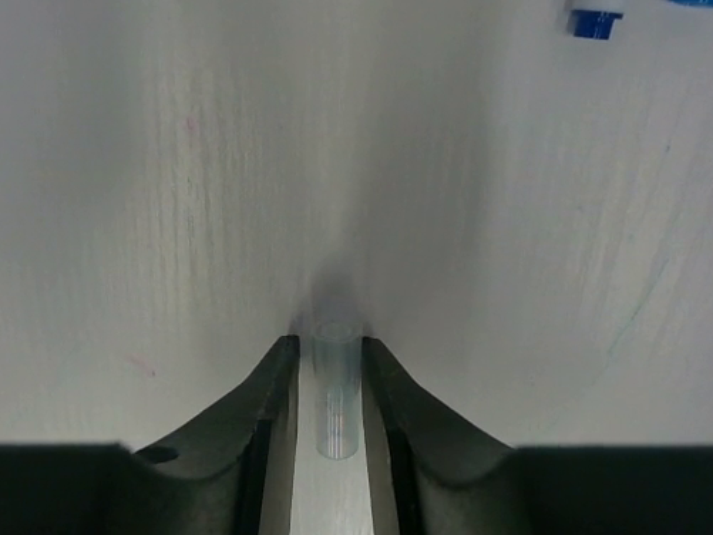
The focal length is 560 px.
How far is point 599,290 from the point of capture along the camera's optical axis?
0.464 ft

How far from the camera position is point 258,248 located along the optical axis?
14.0 centimetres

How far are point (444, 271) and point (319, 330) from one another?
0.120ft

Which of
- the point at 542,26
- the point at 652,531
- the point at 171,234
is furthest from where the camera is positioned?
the point at 171,234

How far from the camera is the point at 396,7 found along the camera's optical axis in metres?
0.118

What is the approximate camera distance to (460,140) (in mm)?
128

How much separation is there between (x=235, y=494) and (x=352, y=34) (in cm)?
10.2

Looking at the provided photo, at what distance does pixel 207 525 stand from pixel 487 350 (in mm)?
111

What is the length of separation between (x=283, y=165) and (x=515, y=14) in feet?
0.195

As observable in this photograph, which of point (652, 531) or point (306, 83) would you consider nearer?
point (652, 531)

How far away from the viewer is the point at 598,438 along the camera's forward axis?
0.523 feet

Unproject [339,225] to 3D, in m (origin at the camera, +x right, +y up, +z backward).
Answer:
(-0.004, 0.010, -0.137)

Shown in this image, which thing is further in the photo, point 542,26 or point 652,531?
point 542,26

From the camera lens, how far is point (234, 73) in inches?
4.86

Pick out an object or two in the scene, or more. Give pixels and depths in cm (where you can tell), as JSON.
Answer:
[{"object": "clear cap", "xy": [333, 394]}, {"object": "table", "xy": [88, 145], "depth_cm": 13.1}]

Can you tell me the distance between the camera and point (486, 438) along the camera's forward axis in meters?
0.082

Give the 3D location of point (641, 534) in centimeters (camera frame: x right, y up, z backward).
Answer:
(1.6, -1.5, -3.1)

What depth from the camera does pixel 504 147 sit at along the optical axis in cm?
12.8
